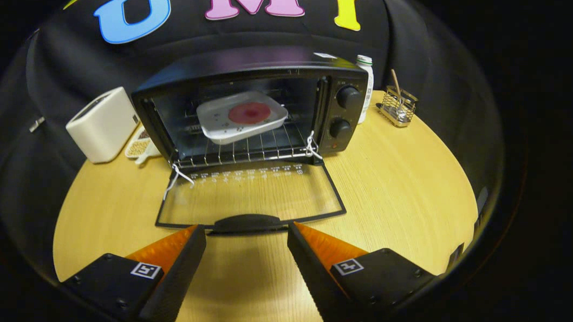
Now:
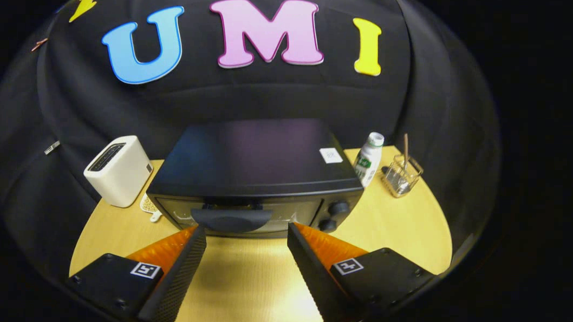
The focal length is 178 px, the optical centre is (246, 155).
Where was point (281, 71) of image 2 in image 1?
[266, 23]
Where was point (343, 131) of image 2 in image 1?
hidden
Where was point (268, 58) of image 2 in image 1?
[252, 11]
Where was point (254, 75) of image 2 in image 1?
[240, 26]
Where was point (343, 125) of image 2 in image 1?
hidden
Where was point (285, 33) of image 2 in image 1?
out of view
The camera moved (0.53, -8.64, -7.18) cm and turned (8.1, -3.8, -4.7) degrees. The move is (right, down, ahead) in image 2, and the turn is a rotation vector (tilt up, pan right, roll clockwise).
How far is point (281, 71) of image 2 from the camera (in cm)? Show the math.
Same point in image 1: (266, 23)
Lens distortion: too large to triangulate
Estimated depth ~ 57.8 cm
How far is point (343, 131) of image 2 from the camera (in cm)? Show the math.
Same point in image 1: hidden, so can't triangulate
Estimated depth ~ 75.7 cm
